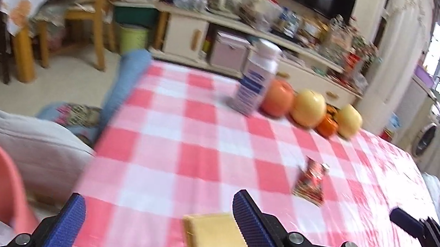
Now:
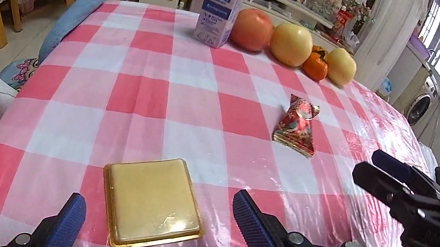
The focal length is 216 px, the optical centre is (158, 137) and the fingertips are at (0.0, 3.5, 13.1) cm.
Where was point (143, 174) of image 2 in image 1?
[213, 224]
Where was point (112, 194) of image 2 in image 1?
[193, 238]
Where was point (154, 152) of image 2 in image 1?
[215, 207]
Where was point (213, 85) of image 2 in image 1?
[250, 153]
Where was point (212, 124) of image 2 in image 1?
[252, 185]
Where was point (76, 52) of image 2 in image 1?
[140, 117]
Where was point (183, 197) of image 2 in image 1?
[239, 238]
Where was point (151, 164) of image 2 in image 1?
[218, 217]
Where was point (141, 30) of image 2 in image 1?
[188, 98]
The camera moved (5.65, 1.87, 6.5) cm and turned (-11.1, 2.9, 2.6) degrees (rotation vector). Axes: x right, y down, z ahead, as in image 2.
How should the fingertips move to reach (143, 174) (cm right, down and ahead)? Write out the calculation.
Same point in image 1: (213, 224)
Lens distortion: too large to triangulate
Depth by eye ≈ 14.7 cm
Right of the camera = (x - centre x) * depth / focal length = (143 - 158) * 14.7 / 216 = -1.0 cm
Down from the camera = (y - centre y) * depth / focal length = (174 - 137) * 14.7 / 216 = 2.5 cm
Offset = (right, down, depth) - fingertips = (-1.0, 2.5, 14.7) - (0.0, 3.5, 13.1) = (-1.0, -1.0, 1.6) cm
Between the fingers? no
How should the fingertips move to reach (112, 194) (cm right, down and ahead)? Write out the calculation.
Same point in image 1: (193, 238)
Lens distortion: too large to triangulate
Depth by eye ≈ 13.6 cm
Right of the camera ≈ -3.0 cm
Down from the camera ≈ 3.8 cm
Offset = (right, down, depth) - fingertips = (-3.0, 3.8, 13.6) - (0.0, 3.5, 13.1) = (-3.0, 0.3, 0.5) cm
Between the fingers? maybe
